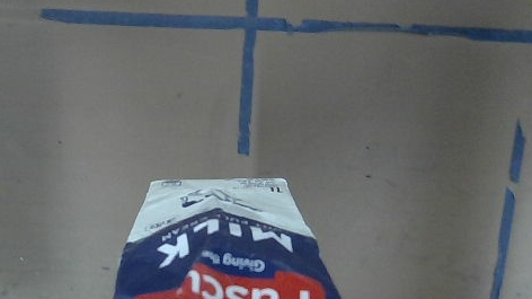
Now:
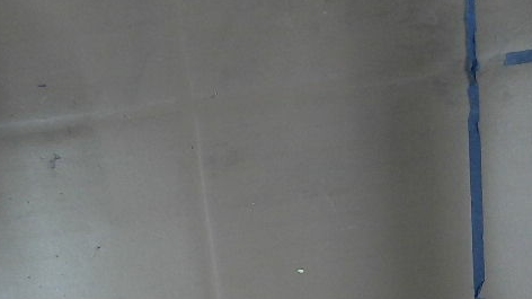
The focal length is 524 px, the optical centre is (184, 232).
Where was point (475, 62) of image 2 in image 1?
out of view
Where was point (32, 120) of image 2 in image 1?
[90, 296]
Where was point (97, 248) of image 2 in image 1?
out of view
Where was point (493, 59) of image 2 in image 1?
out of view
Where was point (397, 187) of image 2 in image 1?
out of view
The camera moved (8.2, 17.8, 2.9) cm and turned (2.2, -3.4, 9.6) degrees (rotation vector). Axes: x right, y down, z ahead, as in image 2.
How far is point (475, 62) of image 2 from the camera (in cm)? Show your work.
Same point in image 1: out of view, so can't triangulate
Depth ≈ 42.7 cm
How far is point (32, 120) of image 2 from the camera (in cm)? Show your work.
Same point in image 1: (90, 296)
Lens distortion: small
Corrected for the turn = (90, 296) rotated by (-2.2, 3.4, -9.6) degrees = (135, 328)
Parallax in y = 328 - 120 = 208 px
Pixels from centre = 328 - 232 = 96 px
Depth = (focal length · move down - pixels from centre · move ahead) / parallax = (524 · 17.8 - 96 · 2.9) / 208 = (9327.2 - 278.4) / 208 = 9048.8 / 208 = 43.5 cm
